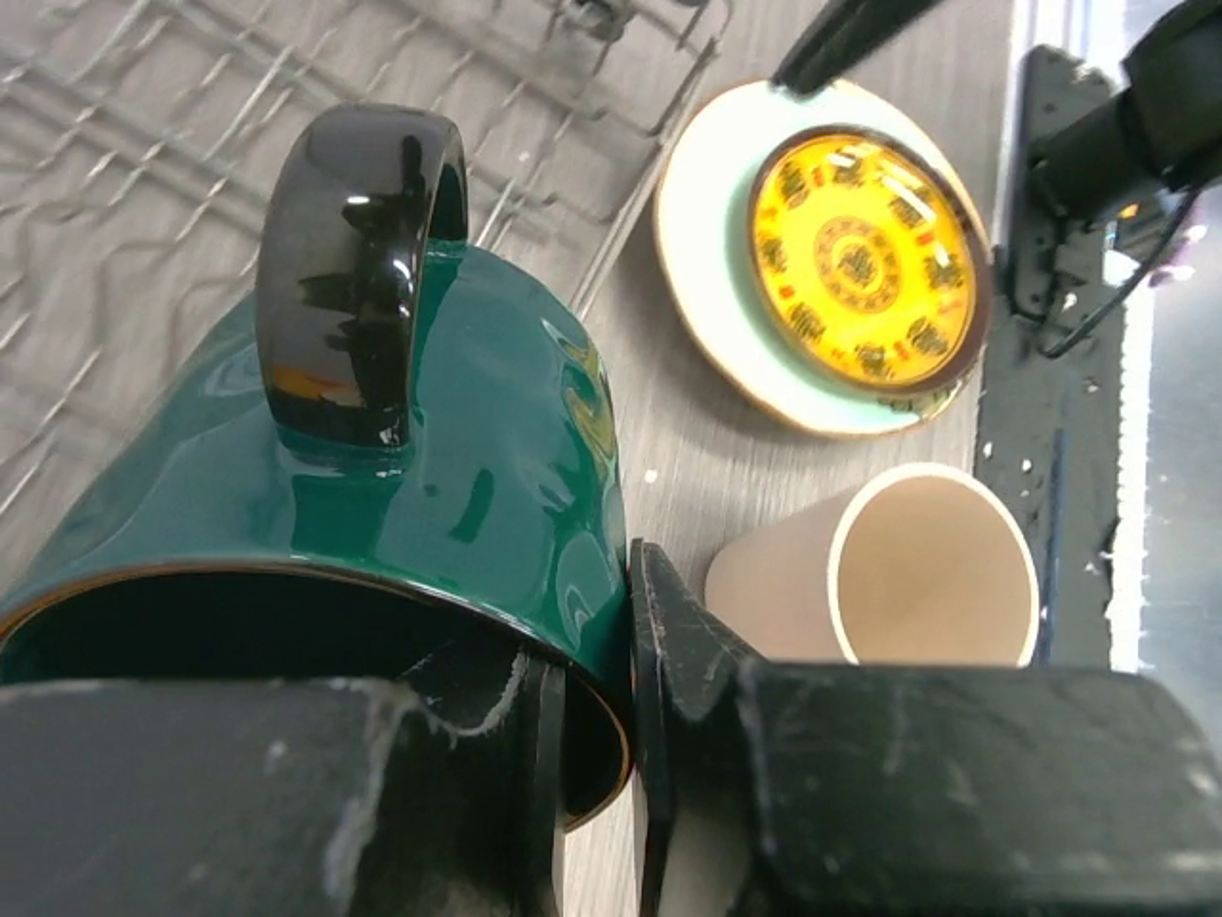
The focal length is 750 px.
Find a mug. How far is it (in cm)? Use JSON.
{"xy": [371, 478], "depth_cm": 8.9}
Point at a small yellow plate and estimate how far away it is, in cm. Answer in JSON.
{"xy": [867, 253], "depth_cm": 40.0}
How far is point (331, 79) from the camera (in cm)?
35.0
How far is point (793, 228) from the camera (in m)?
0.385
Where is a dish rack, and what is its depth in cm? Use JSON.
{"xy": [155, 113], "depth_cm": 32.4}
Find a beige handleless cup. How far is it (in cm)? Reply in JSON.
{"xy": [909, 568], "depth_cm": 31.8}
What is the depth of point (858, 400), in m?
0.377
